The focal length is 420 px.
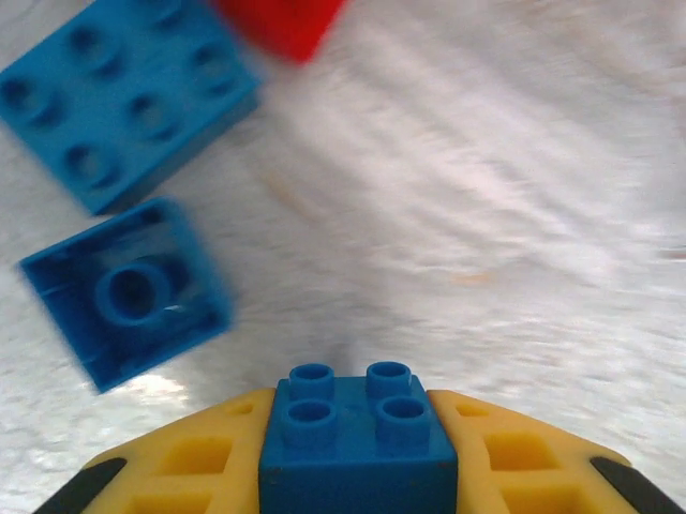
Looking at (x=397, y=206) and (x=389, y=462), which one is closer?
(x=389, y=462)

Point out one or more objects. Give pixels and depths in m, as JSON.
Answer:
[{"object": "blue lego", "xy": [360, 455], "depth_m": 0.065}]

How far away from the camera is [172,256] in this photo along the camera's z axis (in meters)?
0.097

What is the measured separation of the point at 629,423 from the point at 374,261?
0.348 ft

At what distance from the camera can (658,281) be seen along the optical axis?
13.7 cm

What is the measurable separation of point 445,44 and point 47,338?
0.432ft

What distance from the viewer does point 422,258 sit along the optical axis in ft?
0.400

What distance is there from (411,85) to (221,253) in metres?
0.069

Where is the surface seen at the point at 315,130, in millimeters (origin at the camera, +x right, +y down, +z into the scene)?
(-9, -34, 113)

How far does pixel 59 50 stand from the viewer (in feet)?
0.273

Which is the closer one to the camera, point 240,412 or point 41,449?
point 240,412

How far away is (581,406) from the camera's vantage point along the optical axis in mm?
137

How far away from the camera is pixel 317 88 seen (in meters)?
0.112

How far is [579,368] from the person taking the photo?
135mm

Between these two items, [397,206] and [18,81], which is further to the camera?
[397,206]

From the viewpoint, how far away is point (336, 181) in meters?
0.115

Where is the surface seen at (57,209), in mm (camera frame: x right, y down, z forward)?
(-72, -12, 103)

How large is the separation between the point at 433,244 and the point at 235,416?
7.2 centimetres
